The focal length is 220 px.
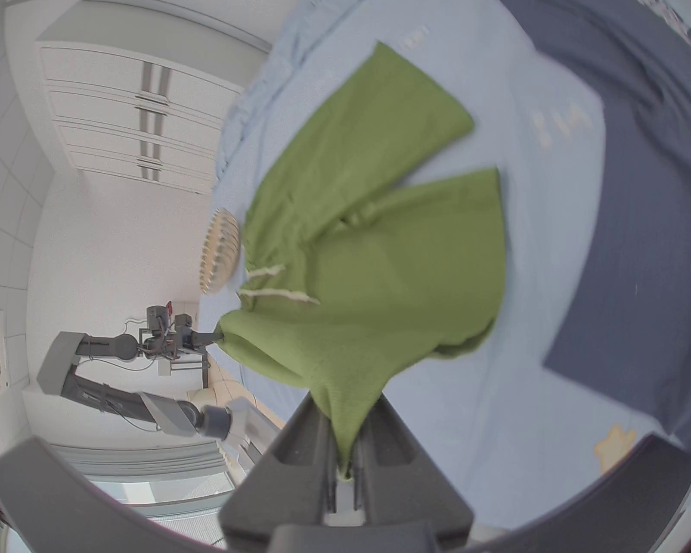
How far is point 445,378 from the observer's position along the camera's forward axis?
175 mm

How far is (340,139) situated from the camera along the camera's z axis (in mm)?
298

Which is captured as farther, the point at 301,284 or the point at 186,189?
the point at 186,189

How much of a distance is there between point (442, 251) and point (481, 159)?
9.0 centimetres

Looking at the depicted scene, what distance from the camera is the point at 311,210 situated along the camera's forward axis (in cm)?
32.4

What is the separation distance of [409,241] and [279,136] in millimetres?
480

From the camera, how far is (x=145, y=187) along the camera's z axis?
173.5 cm

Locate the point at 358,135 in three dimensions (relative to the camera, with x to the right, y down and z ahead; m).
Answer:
(0.019, -0.193, 0.273)

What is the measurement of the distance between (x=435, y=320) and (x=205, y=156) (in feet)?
7.07

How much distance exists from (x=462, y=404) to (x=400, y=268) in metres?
0.13

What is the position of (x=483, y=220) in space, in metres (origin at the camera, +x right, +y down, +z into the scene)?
(0.115, -0.045, 0.165)

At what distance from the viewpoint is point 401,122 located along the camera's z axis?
0.23 metres

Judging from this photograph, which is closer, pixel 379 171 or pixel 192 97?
pixel 379 171

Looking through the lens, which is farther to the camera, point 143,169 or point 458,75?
point 143,169

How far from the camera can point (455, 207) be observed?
18.3 centimetres

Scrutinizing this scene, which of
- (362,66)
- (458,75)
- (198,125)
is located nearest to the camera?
(458,75)

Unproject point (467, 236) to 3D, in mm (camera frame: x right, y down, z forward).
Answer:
(104, -33, 176)

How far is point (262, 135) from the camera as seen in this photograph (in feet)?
1.94

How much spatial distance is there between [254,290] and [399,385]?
0.35 meters

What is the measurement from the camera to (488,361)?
0.500ft

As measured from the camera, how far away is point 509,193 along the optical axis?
14.8 centimetres

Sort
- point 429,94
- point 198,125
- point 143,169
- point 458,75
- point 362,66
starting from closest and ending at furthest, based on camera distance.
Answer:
point 458,75
point 429,94
point 362,66
point 198,125
point 143,169

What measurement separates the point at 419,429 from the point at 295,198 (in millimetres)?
366
